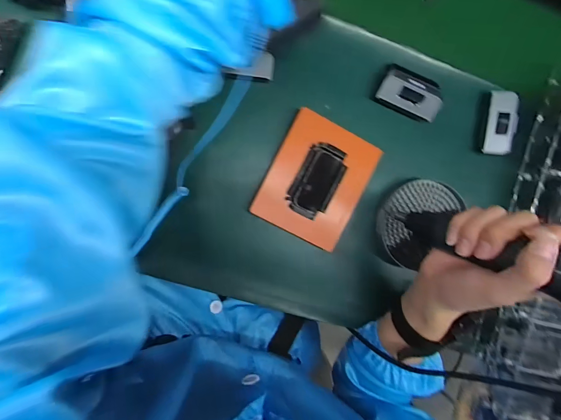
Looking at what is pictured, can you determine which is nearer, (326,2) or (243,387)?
(243,387)

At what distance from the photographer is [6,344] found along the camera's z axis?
16.0cm

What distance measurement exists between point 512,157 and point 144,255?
458 millimetres

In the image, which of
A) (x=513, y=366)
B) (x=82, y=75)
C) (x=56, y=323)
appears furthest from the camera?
(x=513, y=366)

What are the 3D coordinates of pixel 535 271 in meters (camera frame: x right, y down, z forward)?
(0.181, 0.044, 0.241)

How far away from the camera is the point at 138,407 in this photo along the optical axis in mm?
248

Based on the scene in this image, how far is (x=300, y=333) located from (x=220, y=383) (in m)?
0.213

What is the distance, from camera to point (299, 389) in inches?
15.52

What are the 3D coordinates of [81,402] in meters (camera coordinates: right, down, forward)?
(-0.129, 0.125, 0.220)

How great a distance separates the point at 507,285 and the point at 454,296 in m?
0.049

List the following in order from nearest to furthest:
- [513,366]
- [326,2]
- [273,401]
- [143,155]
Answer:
[143,155] → [273,401] → [513,366] → [326,2]

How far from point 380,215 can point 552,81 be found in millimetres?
263

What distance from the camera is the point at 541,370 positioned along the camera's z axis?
0.416m

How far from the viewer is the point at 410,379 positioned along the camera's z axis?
1.261 ft

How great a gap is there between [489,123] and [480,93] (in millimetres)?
39

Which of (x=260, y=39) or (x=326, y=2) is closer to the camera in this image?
(x=260, y=39)

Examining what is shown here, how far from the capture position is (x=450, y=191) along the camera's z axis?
42.4cm

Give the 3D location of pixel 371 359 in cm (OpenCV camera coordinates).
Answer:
(10.8, 17.9, 40.4)

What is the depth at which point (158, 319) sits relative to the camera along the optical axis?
1.639ft

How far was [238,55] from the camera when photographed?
0.859 feet

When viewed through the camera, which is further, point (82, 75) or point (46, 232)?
point (82, 75)

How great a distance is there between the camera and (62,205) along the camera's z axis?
0.629 ft

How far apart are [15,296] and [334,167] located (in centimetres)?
32.6
